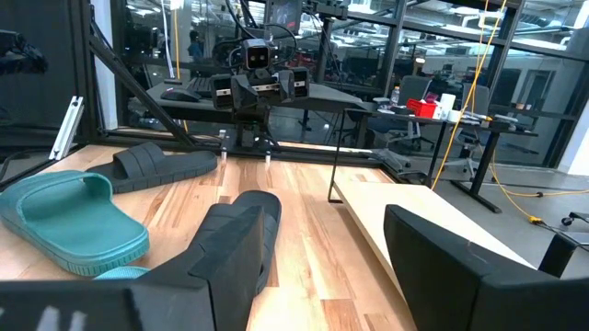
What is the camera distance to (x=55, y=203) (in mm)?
380

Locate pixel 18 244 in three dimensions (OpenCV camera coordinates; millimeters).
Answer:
(-327, 91, 345)

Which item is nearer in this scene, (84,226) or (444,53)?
(84,226)

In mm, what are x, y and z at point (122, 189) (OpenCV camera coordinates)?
(-294, 40, 492)

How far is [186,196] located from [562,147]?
5596 millimetres

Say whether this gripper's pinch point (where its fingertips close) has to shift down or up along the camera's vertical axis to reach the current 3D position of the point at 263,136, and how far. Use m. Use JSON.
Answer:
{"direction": "up", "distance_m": 0.092}

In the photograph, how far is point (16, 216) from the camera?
0.327 m

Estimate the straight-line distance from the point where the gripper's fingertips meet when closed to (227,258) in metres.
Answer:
0.050

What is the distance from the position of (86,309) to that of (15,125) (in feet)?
2.924

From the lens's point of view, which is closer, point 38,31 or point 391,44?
point 38,31

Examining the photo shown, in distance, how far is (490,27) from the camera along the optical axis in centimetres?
361.4

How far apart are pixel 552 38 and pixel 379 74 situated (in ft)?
8.073

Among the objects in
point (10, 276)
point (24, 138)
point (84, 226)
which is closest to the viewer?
point (10, 276)

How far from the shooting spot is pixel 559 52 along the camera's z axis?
3980 millimetres

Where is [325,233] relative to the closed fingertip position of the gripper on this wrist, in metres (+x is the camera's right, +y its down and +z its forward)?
(0.027, 0.086, 0.358)

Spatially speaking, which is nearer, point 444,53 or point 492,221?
point 492,221

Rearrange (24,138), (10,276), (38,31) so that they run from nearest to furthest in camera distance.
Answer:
(10,276)
(24,138)
(38,31)

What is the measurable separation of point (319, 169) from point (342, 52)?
121.13 inches

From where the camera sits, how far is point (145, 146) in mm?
537

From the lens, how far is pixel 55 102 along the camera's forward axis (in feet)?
2.522

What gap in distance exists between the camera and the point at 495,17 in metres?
3.549

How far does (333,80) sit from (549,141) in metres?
3.473

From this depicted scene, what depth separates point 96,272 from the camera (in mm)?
298

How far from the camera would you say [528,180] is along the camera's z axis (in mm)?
3933

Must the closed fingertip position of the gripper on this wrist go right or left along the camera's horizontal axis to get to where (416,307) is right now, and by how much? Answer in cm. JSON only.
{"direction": "right", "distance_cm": 2.2}

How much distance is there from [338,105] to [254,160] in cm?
48.2

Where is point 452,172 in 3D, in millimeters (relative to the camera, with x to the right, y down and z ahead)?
(1818, 82, 3600)
